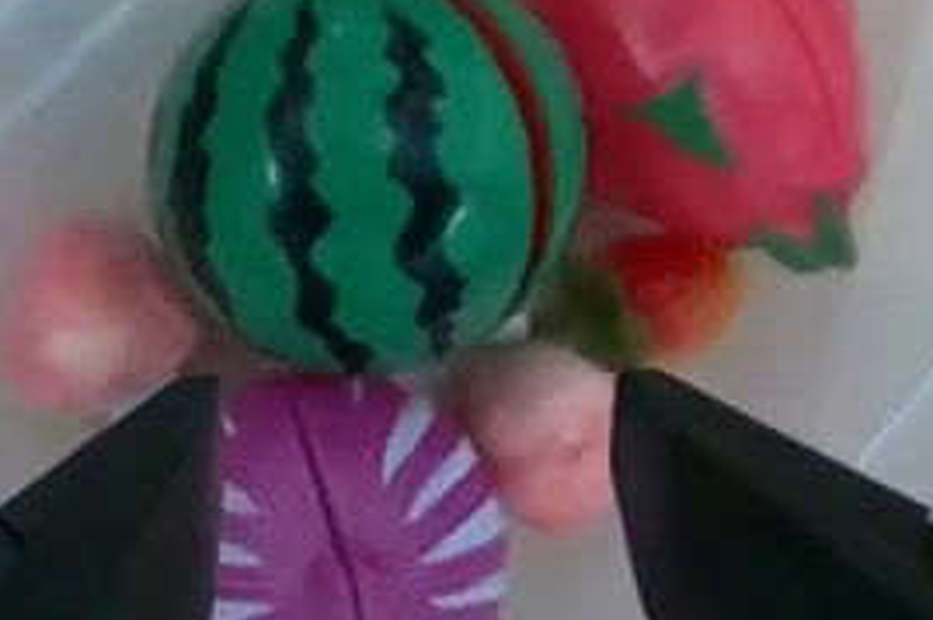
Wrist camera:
**Which way should the wrist shift in the image, left or right, to go from hovering above the purple striped ball at (356, 541) to hovering above the green leaf?**
Right

**If the green leaf is pushed straight away from the green striped watermelon ball at (367, 193), which way does the green leaf slide in the image, right or left?**
Right

**To stack the green striped watermelon ball at (367, 193) on top of the tiny red strawberry at (673, 290), which way across the picture must the green striped watermelon ball at (367, 193) be moved, right or left?**
Right

**To pass between the tiny red strawberry at (673, 290) and the purple striped ball at (356, 541) without going around either, which side of the tiny red strawberry at (673, 290) should the fingers skim past, right or left?**
Left

**If your eyes travel up the frame, which of the green leaf or the purple striped ball at (356, 541) is the final one they meet?**
The green leaf

